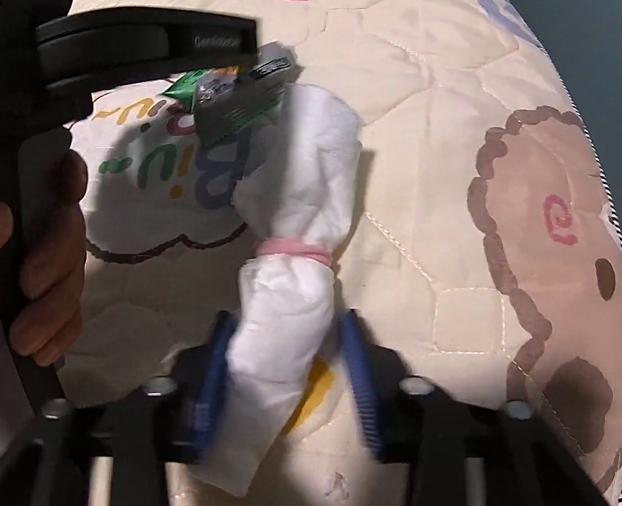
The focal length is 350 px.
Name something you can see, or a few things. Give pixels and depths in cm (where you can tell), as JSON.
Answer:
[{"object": "wrapper", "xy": [229, 99], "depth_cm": 16.1}, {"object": "pink band", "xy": [294, 248]}]

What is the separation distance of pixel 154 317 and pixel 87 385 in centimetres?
4.7

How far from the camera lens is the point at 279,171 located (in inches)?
4.45

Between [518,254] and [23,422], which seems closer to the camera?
[23,422]

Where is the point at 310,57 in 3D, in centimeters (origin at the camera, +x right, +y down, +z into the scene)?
(0.1, -11.6, 18.7)

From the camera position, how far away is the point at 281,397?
9.6 cm

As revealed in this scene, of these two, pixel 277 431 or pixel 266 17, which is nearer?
pixel 277 431

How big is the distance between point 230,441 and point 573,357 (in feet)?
0.395

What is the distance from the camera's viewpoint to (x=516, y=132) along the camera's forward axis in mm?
143

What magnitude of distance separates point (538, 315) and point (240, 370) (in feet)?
0.341

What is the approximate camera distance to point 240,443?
9.1 cm

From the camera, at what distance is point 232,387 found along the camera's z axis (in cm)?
9.3

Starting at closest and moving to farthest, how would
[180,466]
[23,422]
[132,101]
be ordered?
[23,422], [180,466], [132,101]

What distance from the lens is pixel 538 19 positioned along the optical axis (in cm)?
71.3

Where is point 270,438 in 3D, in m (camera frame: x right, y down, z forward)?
(-0.011, 0.057, 0.097)

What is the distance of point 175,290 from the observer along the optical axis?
0.142m

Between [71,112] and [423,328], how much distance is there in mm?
122

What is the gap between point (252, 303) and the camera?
0.099 meters
